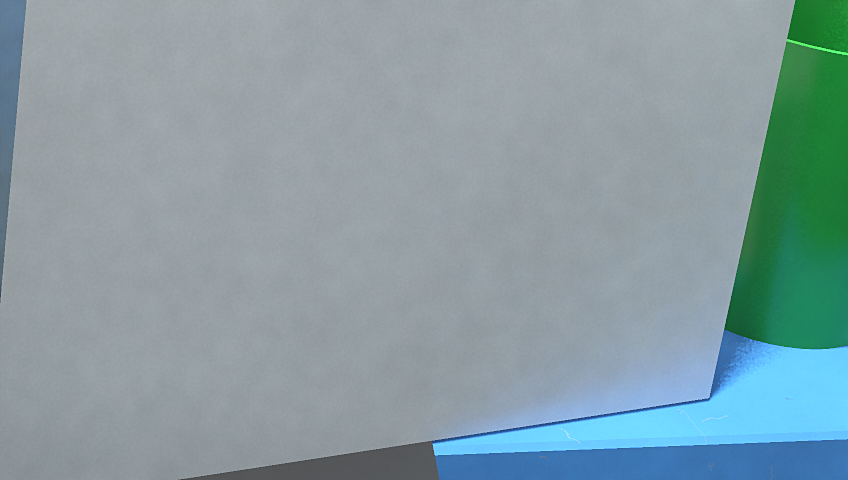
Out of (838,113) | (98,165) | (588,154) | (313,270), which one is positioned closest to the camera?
(98,165)

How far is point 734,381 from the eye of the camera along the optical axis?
0.704 m

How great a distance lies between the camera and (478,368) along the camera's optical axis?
0.626 m

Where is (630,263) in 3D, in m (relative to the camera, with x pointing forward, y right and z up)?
(0.643, 0.062, -0.007)

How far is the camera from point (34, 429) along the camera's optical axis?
0.549 metres

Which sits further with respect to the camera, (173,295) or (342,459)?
(342,459)

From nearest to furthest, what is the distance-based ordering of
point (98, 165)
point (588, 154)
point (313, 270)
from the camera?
point (98, 165)
point (313, 270)
point (588, 154)

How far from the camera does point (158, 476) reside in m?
0.577

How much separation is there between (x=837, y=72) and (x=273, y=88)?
0.730ft

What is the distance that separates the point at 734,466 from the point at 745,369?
56 millimetres

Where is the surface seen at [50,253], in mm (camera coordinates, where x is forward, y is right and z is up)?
(532, -92, -3)

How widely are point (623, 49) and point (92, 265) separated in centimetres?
16.7

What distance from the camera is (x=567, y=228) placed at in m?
0.624

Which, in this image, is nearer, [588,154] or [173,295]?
[173,295]

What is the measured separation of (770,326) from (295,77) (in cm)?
24.8

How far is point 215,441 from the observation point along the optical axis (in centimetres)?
58.3

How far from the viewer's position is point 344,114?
0.565m

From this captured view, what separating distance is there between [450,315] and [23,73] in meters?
0.157

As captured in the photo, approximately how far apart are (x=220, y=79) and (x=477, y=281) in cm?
11.1

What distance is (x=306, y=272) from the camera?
1.896 ft

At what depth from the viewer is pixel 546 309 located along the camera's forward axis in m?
0.632

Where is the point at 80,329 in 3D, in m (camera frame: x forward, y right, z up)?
(0.546, -0.087, -0.023)

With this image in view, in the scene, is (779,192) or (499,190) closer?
(499,190)
